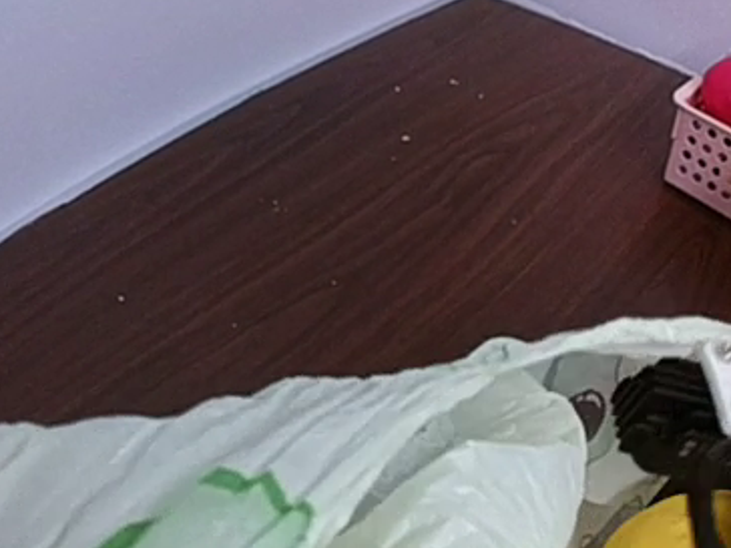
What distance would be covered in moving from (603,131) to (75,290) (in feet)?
1.570

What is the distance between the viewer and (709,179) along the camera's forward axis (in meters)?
0.501

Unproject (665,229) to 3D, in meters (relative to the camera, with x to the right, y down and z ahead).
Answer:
(0.239, -0.036, 0.502)

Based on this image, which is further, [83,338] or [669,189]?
[669,189]

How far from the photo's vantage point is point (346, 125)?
1.988 ft

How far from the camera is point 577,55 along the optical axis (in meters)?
0.701

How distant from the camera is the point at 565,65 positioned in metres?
0.685

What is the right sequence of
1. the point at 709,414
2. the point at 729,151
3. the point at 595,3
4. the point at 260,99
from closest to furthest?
1. the point at 709,414
2. the point at 729,151
3. the point at 260,99
4. the point at 595,3

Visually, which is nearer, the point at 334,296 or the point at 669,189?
the point at 334,296

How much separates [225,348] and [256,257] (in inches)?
3.30

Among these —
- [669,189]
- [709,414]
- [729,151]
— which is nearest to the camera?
[709,414]

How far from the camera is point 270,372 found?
419 mm

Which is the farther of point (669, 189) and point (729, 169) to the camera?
point (669, 189)

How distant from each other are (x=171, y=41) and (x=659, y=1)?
560 mm

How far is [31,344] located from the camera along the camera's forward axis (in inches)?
17.19

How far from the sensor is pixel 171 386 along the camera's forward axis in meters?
0.412

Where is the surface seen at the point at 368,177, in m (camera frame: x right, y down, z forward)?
(0.002, -0.079, 0.552)

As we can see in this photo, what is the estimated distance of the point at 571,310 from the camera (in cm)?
44.8

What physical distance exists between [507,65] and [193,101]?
1.064 feet

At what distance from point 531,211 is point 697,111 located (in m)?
0.158

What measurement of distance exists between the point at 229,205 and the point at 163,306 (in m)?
0.109

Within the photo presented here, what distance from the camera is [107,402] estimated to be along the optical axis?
1.320ft

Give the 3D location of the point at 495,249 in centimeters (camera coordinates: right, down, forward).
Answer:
(9.5, -1.8, 48.9)
